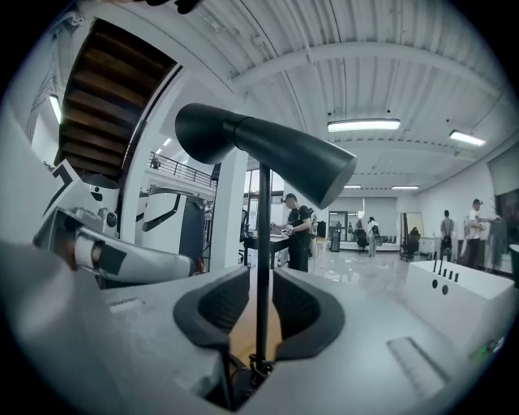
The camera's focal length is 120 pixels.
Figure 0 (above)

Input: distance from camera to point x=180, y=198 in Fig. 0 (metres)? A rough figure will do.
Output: About 1.2 m.
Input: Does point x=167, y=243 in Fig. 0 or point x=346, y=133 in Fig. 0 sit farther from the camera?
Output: I'd go with point x=346, y=133 in Fig. 0.
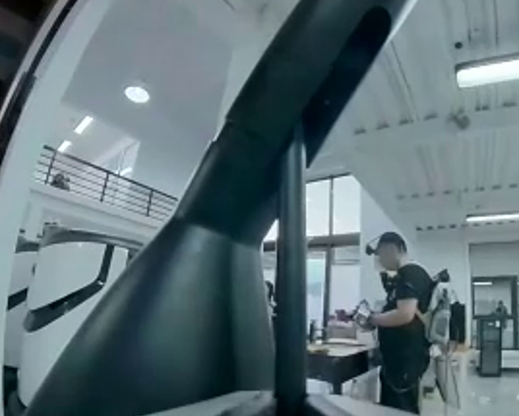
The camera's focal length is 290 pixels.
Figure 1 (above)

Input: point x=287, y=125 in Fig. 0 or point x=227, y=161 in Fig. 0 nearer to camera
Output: Closer: point x=227, y=161 in Fig. 0
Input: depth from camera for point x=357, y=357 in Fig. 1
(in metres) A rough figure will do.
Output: 1.5 m or so.
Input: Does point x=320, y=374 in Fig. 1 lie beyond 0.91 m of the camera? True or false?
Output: true
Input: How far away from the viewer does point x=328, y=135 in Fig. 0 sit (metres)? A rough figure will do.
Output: Approximately 2.2 m.
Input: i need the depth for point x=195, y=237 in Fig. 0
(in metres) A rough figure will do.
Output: 1.4 m from the camera.
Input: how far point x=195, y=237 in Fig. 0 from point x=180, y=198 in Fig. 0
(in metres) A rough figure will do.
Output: I'd say 0.5 m.
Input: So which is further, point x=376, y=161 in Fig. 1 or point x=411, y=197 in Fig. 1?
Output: Point x=411, y=197 in Fig. 1 is further.
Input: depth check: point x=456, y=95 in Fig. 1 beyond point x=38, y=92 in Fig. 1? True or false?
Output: true
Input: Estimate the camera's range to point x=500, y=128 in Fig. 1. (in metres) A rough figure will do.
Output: Somewhere near 2.1 m.
